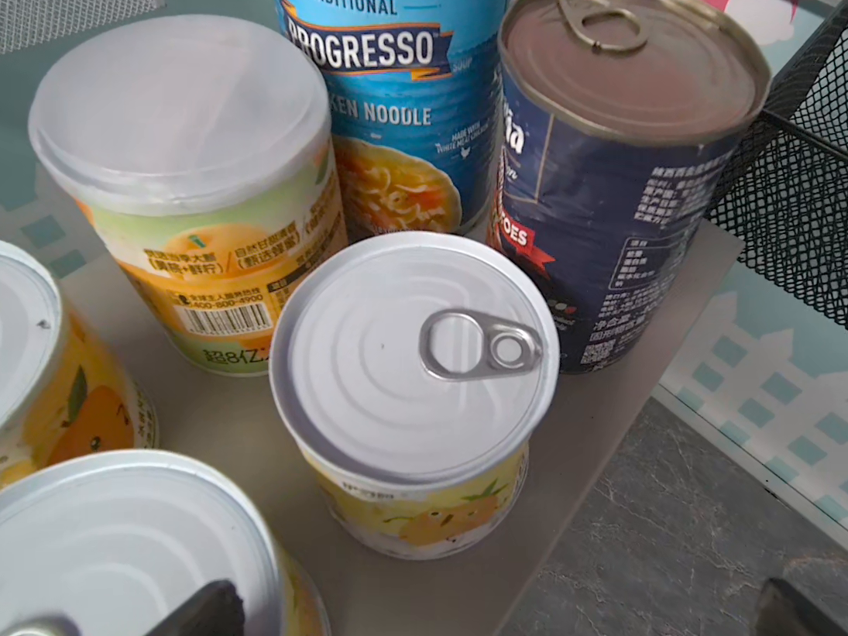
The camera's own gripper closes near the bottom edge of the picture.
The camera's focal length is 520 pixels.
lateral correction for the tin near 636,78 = Right.
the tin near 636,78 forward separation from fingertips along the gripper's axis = 9 centimeters.
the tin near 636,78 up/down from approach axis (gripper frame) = Up by 8 centimeters.
